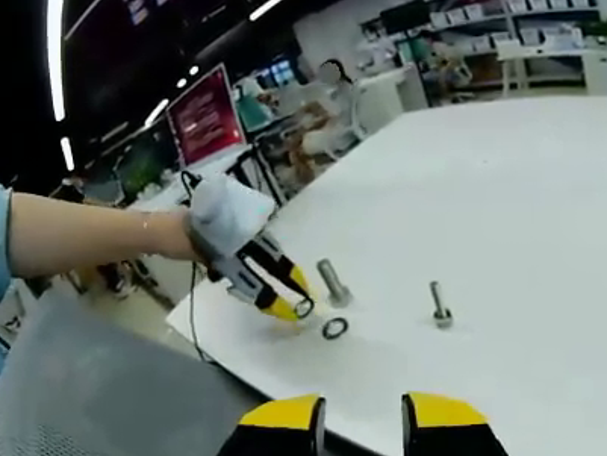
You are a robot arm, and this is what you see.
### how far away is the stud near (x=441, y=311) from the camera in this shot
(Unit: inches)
12.2

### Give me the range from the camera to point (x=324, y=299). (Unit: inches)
17.7

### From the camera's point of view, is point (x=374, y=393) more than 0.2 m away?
Yes.

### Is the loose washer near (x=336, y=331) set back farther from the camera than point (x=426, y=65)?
No.

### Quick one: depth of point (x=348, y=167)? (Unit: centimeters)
92.5

